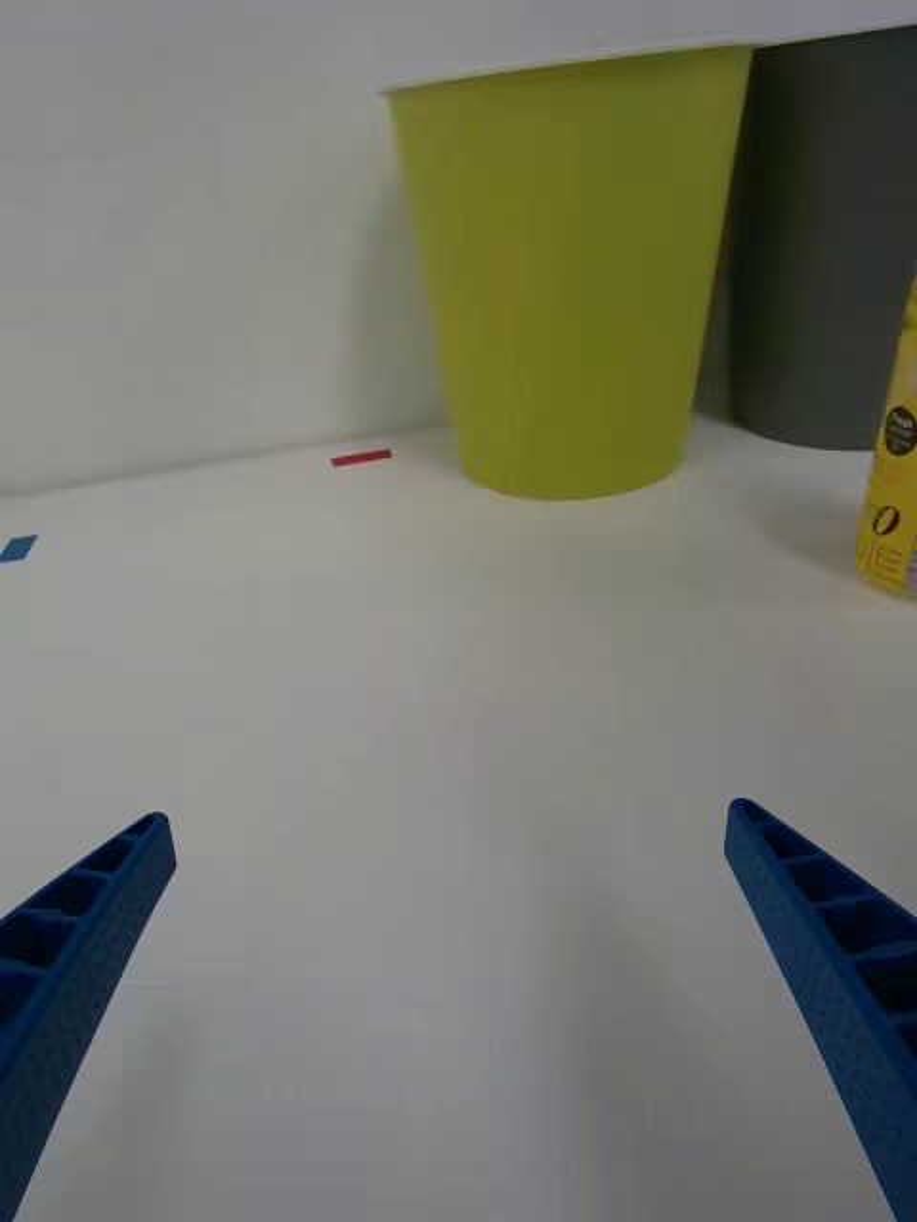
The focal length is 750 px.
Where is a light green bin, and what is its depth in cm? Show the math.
Location: (572, 260)
Endpoints: (569, 65), (622, 491)
Size in pixels = sqrt((622 - 569)^2 + (491 - 65)^2) = 429 px
True size ≈ 22.8 cm
Depth = focal length * true size / size in pixels = 750 * 22.8 / 429 = 39.9 cm
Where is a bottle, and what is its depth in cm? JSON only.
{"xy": [887, 545], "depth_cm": 35.0}
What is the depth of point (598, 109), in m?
0.344
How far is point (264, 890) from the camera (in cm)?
24.9
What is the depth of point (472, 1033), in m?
0.199
